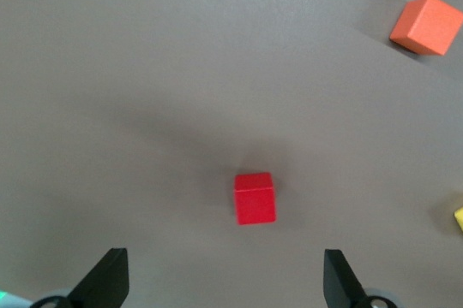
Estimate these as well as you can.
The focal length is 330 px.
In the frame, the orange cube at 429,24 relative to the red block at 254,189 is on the right.
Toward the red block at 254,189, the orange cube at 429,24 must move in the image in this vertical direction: down.
